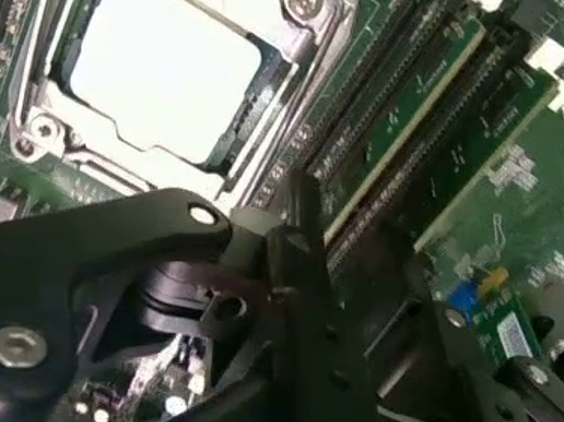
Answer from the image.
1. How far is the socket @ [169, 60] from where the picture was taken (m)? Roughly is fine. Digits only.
0.16
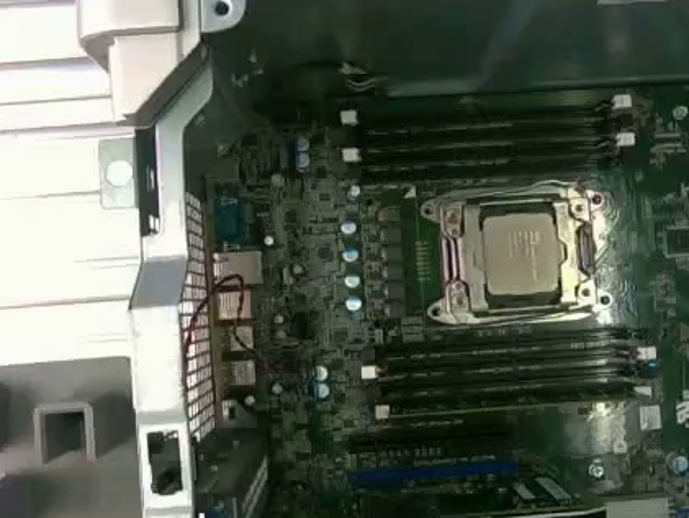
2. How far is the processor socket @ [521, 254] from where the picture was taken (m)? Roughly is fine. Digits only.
0.35
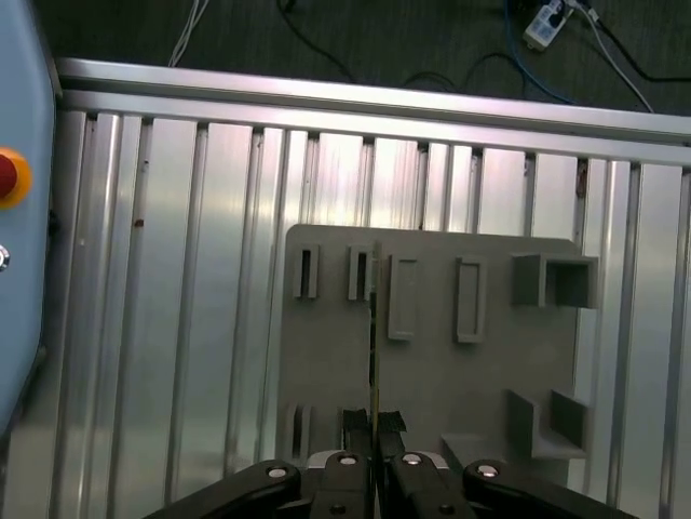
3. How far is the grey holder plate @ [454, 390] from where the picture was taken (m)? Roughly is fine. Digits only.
0.30
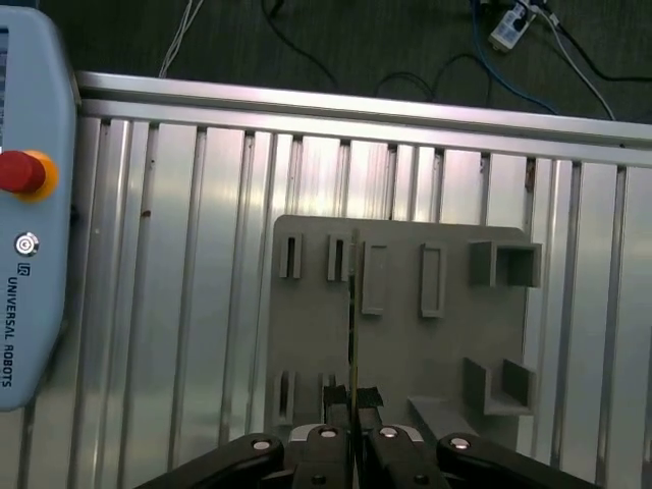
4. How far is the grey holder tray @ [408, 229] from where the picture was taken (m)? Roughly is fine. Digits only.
0.33
